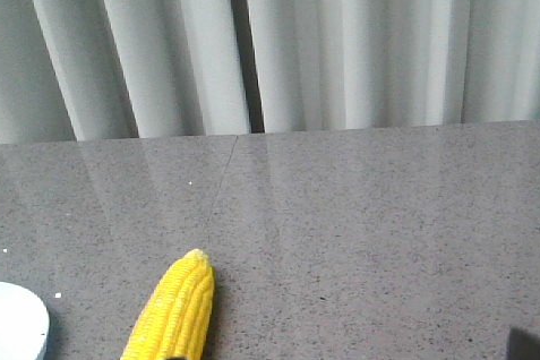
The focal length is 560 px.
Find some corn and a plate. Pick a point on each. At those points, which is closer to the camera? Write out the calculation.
Corn: pixel (170, 330), depth ≈ 38.0 cm
Plate: pixel (16, 316), depth ≈ 44.9 cm
Compare the depths: 38.0 < 44.9
Answer: corn
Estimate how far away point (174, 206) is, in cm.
61.1
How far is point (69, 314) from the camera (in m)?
0.47
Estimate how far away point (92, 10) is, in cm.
70.4
